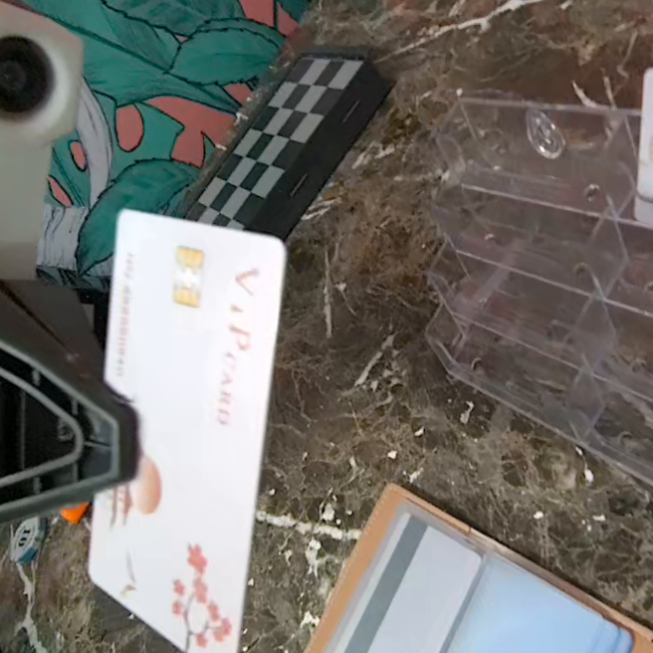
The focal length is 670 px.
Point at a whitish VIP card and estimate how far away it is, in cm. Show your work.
Location: (198, 279)
Edge pixels: (160, 632), (203, 224)
Size in pixels = √((203 − 160)² + (632 − 224)²) = 410 px
Physical size ≈ 8.6 cm
Depth = focal length × physical size ÷ size in pixels = 670 × 8.6 ÷ 410 = 14.1 cm
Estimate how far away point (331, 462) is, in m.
0.414
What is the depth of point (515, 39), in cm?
51.4
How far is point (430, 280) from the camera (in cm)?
43.8
